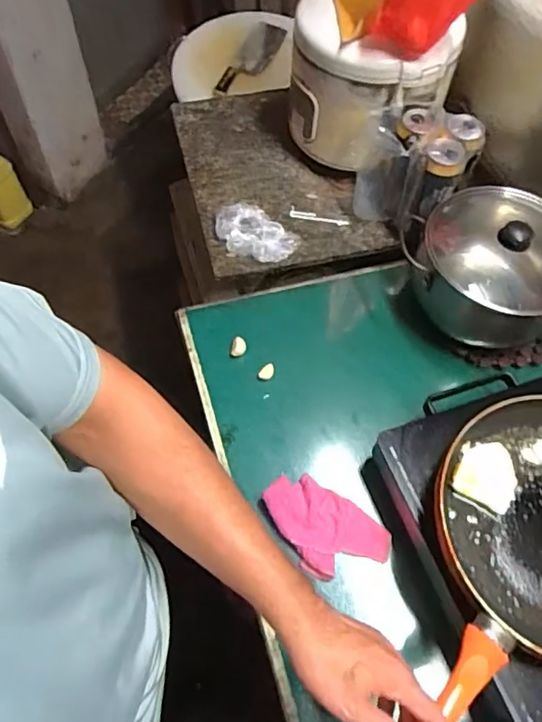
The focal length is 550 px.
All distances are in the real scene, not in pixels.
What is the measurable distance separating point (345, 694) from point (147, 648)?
0.513 feet

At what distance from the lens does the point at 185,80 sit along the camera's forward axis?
1341 millimetres

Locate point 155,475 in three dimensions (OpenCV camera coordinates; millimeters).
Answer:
(-87, 86, 409)

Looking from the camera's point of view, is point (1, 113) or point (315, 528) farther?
point (1, 113)

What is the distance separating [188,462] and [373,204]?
2.313 ft

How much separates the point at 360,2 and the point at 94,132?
4.658 feet

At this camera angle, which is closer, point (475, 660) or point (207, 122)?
point (475, 660)

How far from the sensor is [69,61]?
177.8 centimetres

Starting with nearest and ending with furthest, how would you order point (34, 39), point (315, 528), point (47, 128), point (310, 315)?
point (315, 528) < point (310, 315) < point (34, 39) < point (47, 128)

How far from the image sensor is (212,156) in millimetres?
1053

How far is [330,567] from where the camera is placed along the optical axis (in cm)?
63.6

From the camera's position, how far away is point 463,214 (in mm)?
847

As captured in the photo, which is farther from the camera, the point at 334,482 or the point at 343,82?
the point at 343,82

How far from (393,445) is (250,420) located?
0.200 m

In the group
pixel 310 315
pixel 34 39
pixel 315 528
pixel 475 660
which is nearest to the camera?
pixel 475 660

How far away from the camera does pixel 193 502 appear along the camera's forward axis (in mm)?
413

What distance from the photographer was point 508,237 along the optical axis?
0.734m

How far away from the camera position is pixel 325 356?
0.810 meters

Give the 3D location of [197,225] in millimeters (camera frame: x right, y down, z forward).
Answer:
(-164, -302, 1232)

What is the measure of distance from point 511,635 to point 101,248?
73.26 inches

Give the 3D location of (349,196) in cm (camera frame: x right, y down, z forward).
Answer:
(14.0, -29.2, 98.5)

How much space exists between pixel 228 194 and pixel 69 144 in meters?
1.350

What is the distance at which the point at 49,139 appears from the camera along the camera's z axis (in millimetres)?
2017
